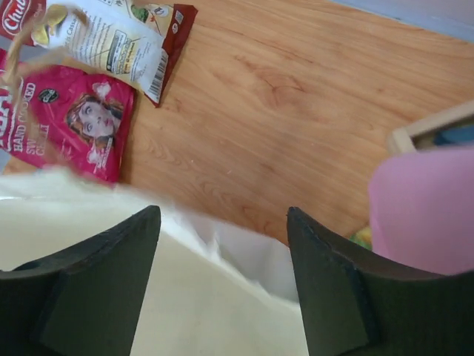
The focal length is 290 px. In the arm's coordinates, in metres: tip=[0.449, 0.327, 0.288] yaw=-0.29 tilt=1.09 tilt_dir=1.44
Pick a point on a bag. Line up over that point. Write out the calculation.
Bag: at (132, 42)
Going straight down, the gripper lands at: (285, 226)
Offset right in the picture: about -0.206 m
Offset up in the picture: about 0.267 m
Picture right, in the arm's axes = (cos(yaw), sin(yaw)) = (cos(-0.29), sin(-0.29)) = (0.958, -0.286)
Picture up, in the arm's axes = (-sin(yaw), cos(yaw)) = (0.286, 0.958)
Move = offset right * picture right + offset up * picture up = -0.206 * (0.958, -0.286) + 0.267 * (0.286, 0.958) = (-0.121, 0.315) m
Goal = tip + move = (0.449, 0.327) + (-0.121, 0.315) = (0.328, 0.642) m
Length of the move = sqrt((-0.121)^2 + 0.315^2) = 0.337 m
Already lined up (within 0.02 m)? 0.337 >= 0.02, so no
